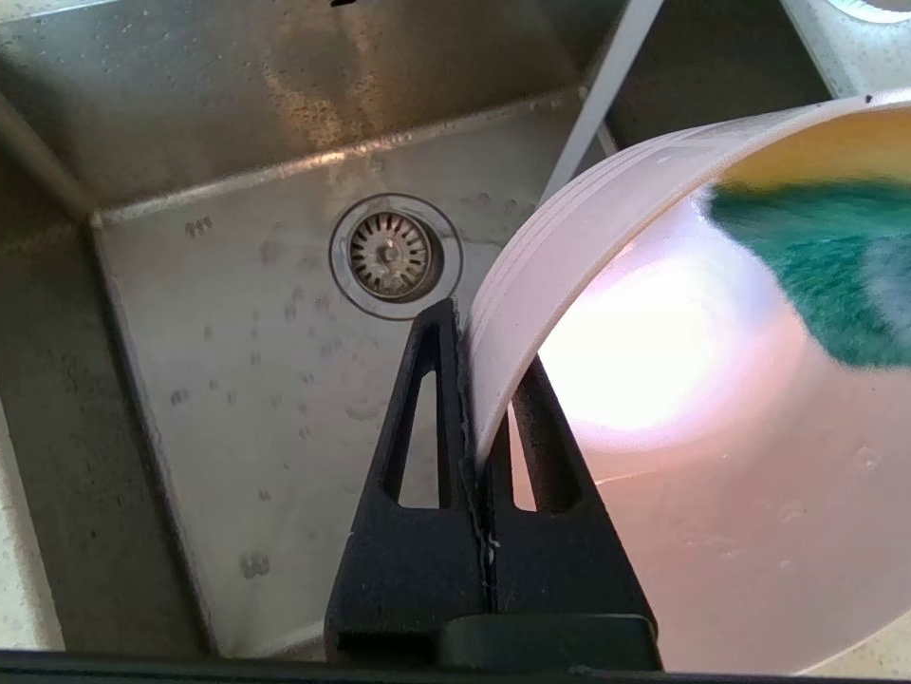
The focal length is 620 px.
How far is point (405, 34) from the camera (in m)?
0.444
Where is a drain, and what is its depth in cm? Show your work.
Pixel: (395, 248)
Endpoints: (340, 286), (448, 222)
Size in pixels = sqrt((448 - 340)^2 + (286 - 222)^2) = 126 px
Actual size ≈ 11.4 cm
Distance = focal length * actual size / size in pixels = 620 * 11.4 / 126 = 56.1 cm
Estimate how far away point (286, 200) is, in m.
0.539
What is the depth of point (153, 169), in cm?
48.5
